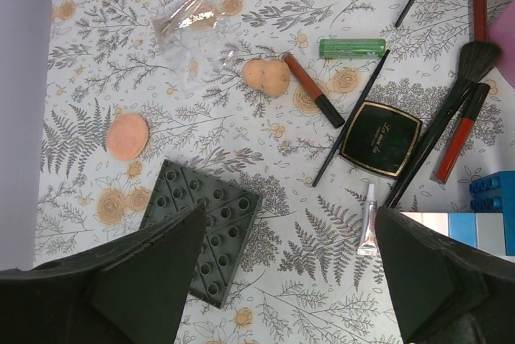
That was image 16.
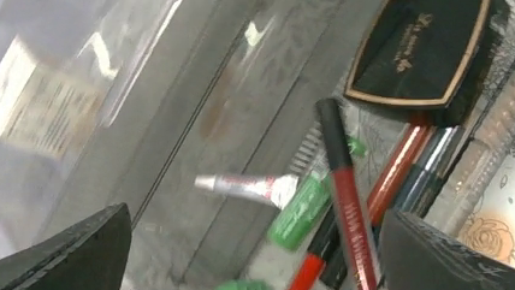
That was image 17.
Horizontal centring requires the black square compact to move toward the left.
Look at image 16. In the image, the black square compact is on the right.
